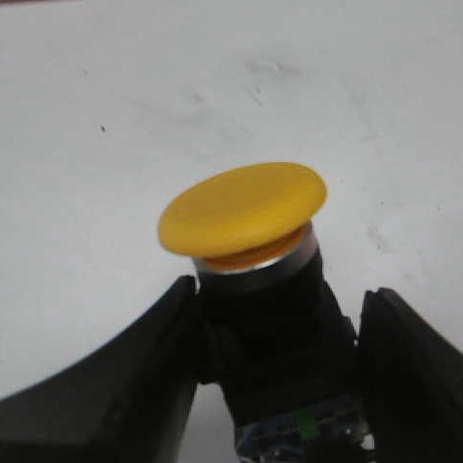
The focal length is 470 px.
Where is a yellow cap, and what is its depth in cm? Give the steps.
Location: (249, 206)
Edge pixels: (159, 234), (324, 185)
Size in pixels = sqrt((324 - 159)**2 + (234 - 185)**2) = 172 px
Physical size ~ 3.9 cm
Depth = focal length * physical size / size in pixels = 470 * 3.9 / 172 = 10.7 cm
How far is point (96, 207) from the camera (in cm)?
22.1
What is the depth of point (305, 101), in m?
0.251
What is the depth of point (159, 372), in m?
0.084
